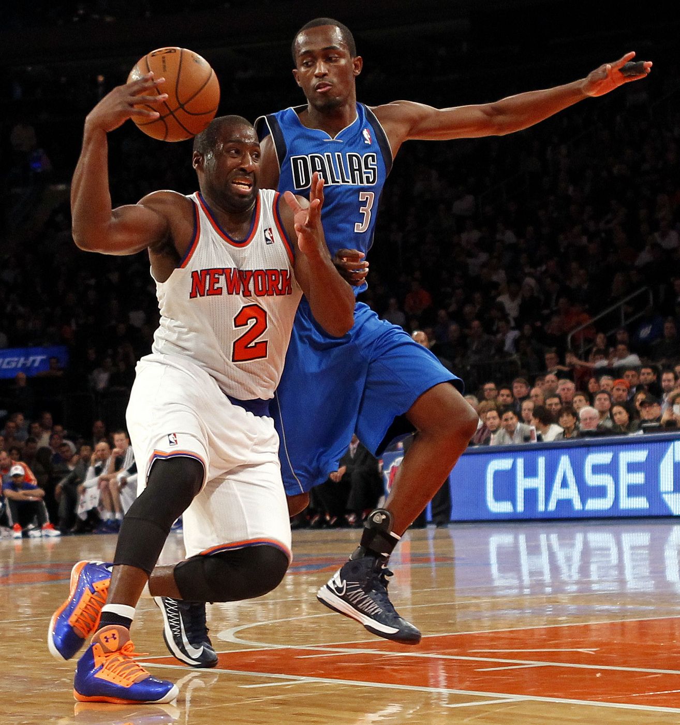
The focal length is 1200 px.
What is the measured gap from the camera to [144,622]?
5.53 meters

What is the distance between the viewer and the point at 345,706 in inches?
126

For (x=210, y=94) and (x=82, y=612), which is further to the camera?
(x=210, y=94)

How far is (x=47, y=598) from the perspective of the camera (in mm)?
6723

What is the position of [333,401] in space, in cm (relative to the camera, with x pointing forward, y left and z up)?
(468, 3, -15)

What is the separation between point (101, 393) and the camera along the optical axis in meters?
18.8

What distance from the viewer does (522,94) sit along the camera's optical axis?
17.1 ft

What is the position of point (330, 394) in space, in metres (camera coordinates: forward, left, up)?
(4.66, 0.04, -0.13)

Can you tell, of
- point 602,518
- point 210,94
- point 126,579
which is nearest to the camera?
point 126,579

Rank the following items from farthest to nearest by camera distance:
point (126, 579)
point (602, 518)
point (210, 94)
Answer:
point (602, 518) → point (210, 94) → point (126, 579)

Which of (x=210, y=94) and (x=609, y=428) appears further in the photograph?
(x=609, y=428)

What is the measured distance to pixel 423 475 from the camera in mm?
4602

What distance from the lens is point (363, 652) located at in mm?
4344

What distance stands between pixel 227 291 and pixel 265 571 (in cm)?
93

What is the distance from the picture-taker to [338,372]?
466 cm

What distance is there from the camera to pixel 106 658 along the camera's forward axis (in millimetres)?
3420

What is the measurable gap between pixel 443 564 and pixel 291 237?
4.74 meters

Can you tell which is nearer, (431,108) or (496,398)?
(431,108)

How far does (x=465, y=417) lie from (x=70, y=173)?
22878mm

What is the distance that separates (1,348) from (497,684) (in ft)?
62.6

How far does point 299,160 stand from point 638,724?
2715 mm

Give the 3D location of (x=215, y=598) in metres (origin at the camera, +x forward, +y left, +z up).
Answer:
(3.95, 0.41, -0.78)

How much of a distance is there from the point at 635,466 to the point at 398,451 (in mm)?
3476
